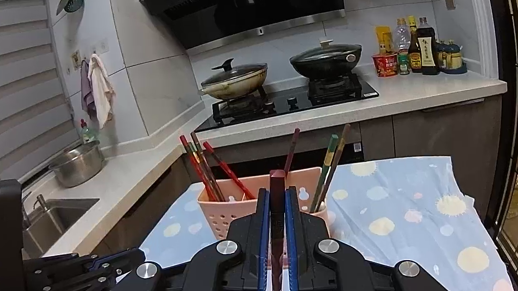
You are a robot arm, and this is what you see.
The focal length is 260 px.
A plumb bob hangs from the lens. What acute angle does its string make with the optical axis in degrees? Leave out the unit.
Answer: 68
